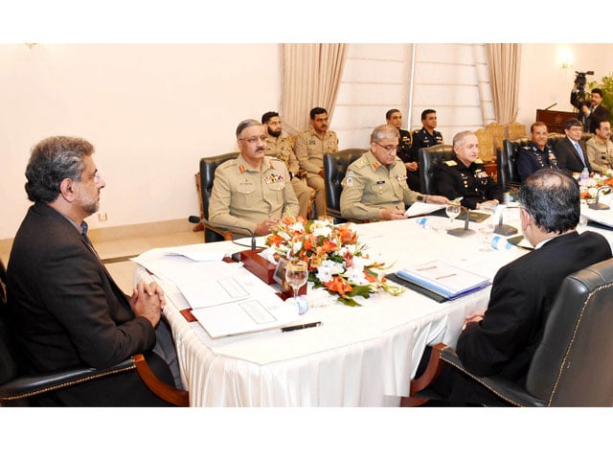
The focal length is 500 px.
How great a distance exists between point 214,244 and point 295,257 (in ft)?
2.48

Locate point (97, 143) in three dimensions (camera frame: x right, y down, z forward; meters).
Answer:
(-2.18, -0.90, 5.24)

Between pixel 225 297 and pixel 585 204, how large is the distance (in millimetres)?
2833

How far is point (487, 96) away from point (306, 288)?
7.36 m

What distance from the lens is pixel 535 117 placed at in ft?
29.1

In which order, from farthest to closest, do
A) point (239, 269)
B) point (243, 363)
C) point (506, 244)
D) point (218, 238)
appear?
point (218, 238) > point (506, 244) > point (239, 269) > point (243, 363)

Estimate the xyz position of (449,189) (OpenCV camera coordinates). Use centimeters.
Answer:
(114, -32, 399)

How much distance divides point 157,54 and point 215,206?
272 centimetres

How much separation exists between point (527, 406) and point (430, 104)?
256 inches

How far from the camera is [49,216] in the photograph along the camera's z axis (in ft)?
5.83

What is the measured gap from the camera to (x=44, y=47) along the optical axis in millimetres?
4832

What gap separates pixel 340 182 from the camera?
3.93 meters

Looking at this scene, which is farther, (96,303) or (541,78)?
(541,78)

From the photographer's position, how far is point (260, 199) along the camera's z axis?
3543mm

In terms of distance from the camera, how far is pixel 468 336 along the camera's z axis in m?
1.75

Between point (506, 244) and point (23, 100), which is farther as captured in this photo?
point (23, 100)

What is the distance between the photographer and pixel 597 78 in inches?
383

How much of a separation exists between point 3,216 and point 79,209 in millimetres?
3830

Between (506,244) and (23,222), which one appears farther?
(506,244)

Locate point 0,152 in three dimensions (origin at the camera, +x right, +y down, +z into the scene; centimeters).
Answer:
(-298, -75, 489)

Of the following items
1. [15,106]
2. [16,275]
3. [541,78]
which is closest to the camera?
[16,275]

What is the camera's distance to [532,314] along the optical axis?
1589 millimetres

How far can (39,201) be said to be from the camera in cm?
182
